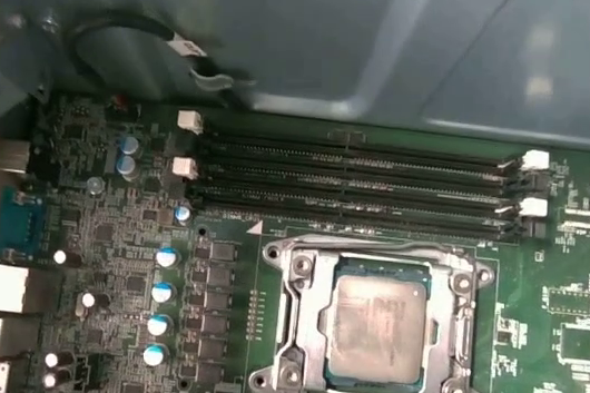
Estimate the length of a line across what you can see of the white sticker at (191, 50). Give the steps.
Real size ≈ 1.2 cm
Opposite edges: (172, 41), (202, 56)
Size in pixels = √((202 - 172)² + (56 - 41)²) = 34 px
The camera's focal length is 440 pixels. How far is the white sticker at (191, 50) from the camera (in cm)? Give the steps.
Depth = focal length × real size / size in pixels = 440 × 1.2 / 34 = 15.5 cm
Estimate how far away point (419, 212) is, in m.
0.198
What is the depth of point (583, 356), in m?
0.195
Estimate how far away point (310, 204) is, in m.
0.195
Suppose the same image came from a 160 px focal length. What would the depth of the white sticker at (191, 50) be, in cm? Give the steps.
Depth = focal length × real size / size in pixels = 160 × 1.2 / 34 = 5.6 cm
